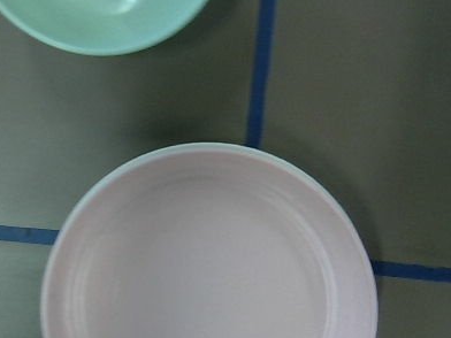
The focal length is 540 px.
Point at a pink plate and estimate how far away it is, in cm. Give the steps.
Pixel: (209, 304)
Endpoints: (40, 315), (376, 301)
Apparent size = sqrt((376 - 40)**2 + (315 - 301)**2) = 336 px
Real size ~ 20.6 cm
Distance from the camera = focal length * real size / apparent size = 540 * 20.6 / 336 = 33.1 cm
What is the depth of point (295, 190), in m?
0.322
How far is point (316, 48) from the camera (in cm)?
32.6
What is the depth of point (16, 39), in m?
0.325
